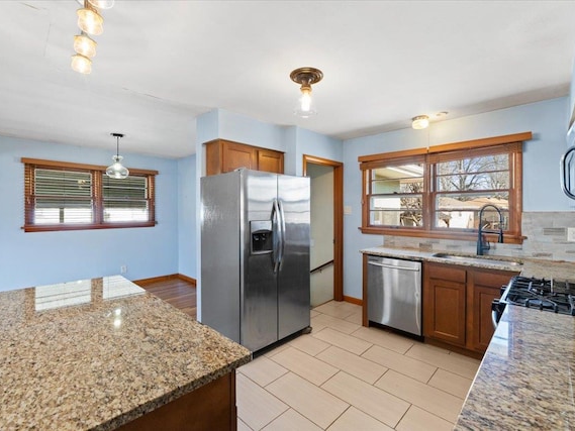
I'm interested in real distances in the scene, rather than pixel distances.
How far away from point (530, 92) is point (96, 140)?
17.3 feet

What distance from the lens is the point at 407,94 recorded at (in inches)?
97.4

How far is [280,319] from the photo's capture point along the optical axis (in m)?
2.84

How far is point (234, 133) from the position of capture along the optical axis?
3.01 m

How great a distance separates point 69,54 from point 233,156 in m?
1.46

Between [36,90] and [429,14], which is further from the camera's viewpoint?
[36,90]

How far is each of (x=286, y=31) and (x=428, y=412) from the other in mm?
2584

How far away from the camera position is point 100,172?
15.9ft

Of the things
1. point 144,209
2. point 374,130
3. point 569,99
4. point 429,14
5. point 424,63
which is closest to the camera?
point 429,14

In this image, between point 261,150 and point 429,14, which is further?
point 261,150

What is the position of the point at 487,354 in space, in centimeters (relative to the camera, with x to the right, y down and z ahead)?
(64, 45, 89)

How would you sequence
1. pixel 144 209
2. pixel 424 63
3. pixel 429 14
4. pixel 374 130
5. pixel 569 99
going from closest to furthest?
pixel 429 14 → pixel 424 63 → pixel 569 99 → pixel 374 130 → pixel 144 209

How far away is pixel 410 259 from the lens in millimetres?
2822

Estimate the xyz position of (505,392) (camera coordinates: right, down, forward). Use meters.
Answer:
(0.55, 0.44, 0.69)

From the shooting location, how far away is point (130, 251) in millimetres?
5145

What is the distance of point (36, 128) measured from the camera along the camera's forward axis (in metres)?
3.67

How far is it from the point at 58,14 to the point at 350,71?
1.75 m

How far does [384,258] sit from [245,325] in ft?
5.18

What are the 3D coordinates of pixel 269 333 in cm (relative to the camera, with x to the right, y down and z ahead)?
(-17, 113, 274)

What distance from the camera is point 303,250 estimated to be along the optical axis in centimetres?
308

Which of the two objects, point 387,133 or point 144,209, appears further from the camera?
point 144,209

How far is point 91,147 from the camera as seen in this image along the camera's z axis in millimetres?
4737

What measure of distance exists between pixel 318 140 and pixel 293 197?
3.75ft
